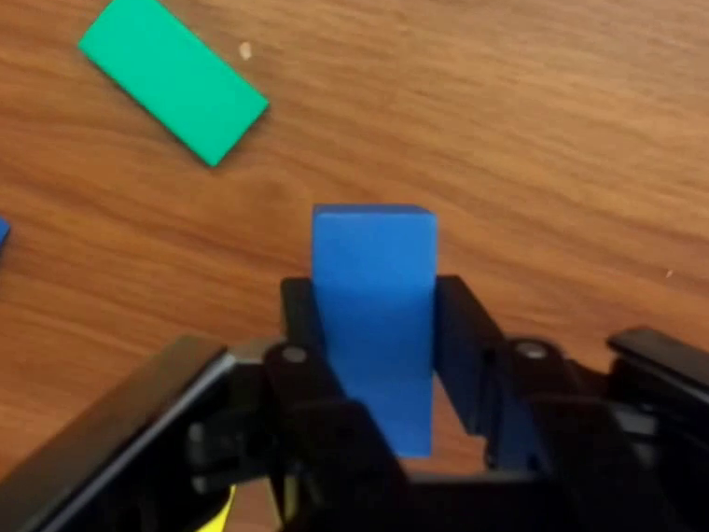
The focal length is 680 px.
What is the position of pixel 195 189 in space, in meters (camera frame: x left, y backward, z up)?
(0.055, -0.233, 0.027)

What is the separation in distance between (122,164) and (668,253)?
191mm

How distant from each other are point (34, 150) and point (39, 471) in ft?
0.54

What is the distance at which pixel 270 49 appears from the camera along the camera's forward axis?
0.23 m

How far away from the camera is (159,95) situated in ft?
0.70

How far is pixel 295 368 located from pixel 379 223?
0.172 feet

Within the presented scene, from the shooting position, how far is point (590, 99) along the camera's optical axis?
24.1 centimetres

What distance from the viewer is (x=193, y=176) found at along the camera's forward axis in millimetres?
232

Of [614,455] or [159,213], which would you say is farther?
[159,213]

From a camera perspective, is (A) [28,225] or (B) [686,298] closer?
(A) [28,225]

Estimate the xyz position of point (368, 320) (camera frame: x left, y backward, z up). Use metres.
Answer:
(-0.003, -0.165, -0.013)

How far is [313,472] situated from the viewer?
0.295 ft

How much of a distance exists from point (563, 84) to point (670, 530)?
18.5 cm

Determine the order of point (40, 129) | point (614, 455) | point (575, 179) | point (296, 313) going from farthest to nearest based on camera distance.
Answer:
point (575, 179) > point (40, 129) > point (296, 313) > point (614, 455)

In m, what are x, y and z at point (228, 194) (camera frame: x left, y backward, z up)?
(0.044, -0.235, 0.025)

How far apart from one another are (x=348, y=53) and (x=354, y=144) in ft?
0.10

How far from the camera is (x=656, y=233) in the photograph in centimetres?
25.0

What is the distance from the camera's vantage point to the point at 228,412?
0.382 ft

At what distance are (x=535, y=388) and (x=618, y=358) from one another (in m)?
0.02

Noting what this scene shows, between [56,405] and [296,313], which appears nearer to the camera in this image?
[296,313]

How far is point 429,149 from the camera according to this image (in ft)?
0.78

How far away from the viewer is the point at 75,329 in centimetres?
23.7

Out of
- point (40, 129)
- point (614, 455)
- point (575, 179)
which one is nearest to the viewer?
point (614, 455)
